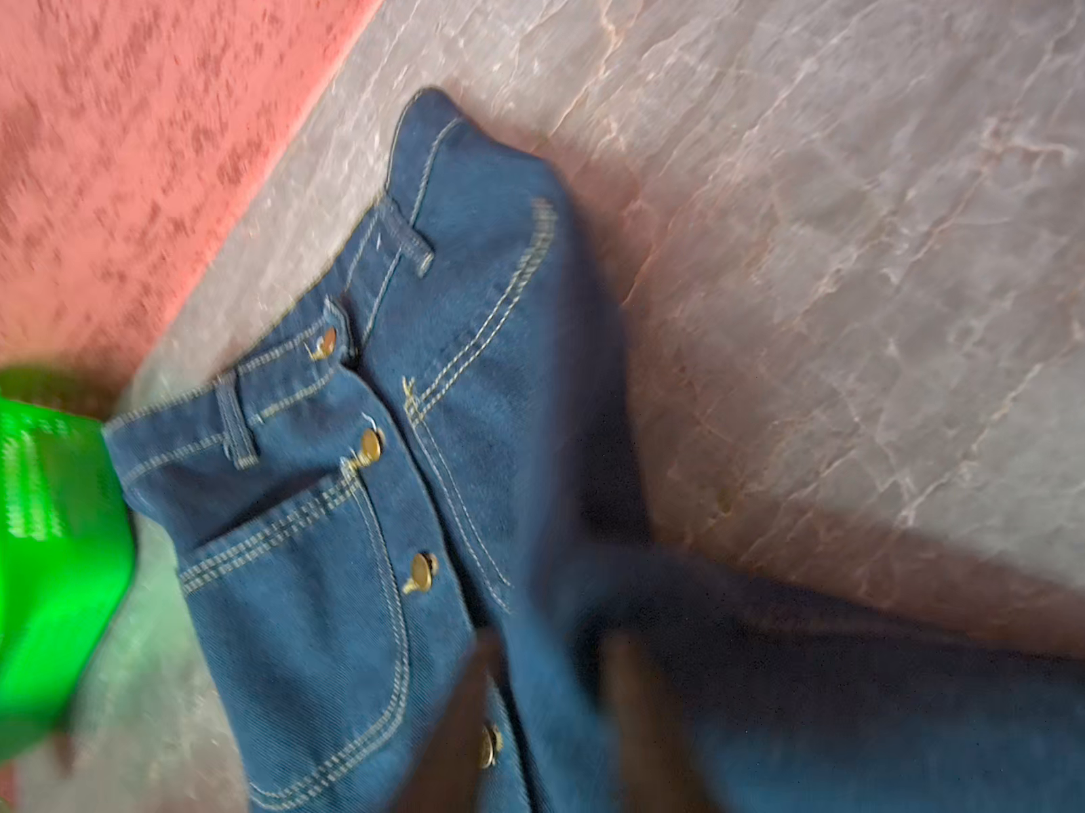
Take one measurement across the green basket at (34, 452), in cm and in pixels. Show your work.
True size ≈ 33.2 cm
Edge pixels: (21, 402), (40, 738)
Apparent size = sqrt((40 - 21)^2 + (738 - 402)^2) = 337 px
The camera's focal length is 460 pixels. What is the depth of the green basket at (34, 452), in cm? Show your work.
Distance from the camera = focal length * true size / apparent size = 460 * 33.2 / 337 = 45.3 cm
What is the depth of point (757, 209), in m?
0.171
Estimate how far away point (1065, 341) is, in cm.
12.5
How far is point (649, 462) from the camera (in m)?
0.182
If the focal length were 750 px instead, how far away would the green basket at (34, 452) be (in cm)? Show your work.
Distance from the camera = focal length * true size / apparent size = 750 * 33.2 / 337 = 73.9 cm
